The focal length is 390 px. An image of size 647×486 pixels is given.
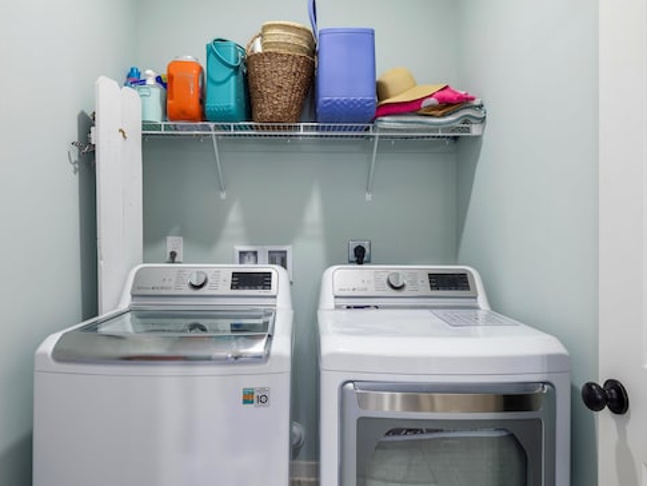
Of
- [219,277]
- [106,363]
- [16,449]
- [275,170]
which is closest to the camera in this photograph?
[106,363]

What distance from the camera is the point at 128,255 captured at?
1590 millimetres

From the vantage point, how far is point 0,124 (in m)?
1.06

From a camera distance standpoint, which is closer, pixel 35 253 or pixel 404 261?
pixel 35 253

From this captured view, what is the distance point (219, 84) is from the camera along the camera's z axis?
61.5 inches

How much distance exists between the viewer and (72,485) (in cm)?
97

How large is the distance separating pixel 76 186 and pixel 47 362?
71cm

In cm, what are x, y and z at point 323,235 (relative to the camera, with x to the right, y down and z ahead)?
(0, -4, 197)

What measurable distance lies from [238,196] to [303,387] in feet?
3.28

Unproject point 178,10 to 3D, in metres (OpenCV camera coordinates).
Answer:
(-0.73, -1.17, 1.93)

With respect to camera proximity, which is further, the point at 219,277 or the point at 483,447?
the point at 219,277

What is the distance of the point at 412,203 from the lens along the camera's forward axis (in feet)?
6.54

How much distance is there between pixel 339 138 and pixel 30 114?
1.23m

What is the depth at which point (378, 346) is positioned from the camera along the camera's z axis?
993 mm

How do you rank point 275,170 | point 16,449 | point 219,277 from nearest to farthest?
point 16,449 < point 219,277 < point 275,170

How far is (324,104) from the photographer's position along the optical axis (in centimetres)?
153

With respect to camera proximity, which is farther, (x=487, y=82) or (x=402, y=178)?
(x=402, y=178)

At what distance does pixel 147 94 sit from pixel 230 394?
51.4 inches

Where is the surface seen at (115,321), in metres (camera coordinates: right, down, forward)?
(-0.68, 0.25, 1.27)

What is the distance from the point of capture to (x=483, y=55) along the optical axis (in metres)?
1.66

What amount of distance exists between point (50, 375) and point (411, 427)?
0.91 m

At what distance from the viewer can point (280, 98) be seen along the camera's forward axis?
1.55 metres

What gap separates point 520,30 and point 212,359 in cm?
144
